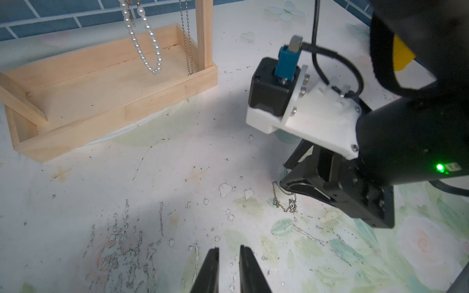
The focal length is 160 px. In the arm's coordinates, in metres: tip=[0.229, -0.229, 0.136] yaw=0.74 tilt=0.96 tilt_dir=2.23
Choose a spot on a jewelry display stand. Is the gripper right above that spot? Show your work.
Jewelry display stand: pixel (74, 96)
Going straight down, the gripper lands at: (216, 249)
Offset right in the image: about -0.249 m
Offset up in the image: about 0.217 m
Image right, in the arm's axes = (cos(yaw), sin(yaw)) = (cos(0.74), sin(0.74)) = (0.738, 0.674)
Image up, in the arm's axes = (-sin(yaw), cos(yaw)) = (-0.674, 0.738)
Move = offset right * image right + offset up * image up = -0.249 * (0.738, 0.674) + 0.217 * (-0.674, 0.738) = (-0.330, -0.008) m
Goal = tip + move = (0.229, -0.229) + (-0.330, -0.008) = (-0.101, -0.237) m
Distance to move = sqrt((-0.330)^2 + (-0.008)^2) = 0.330 m
Lined up (within 0.02 m)? 0.330 >= 0.02, so no
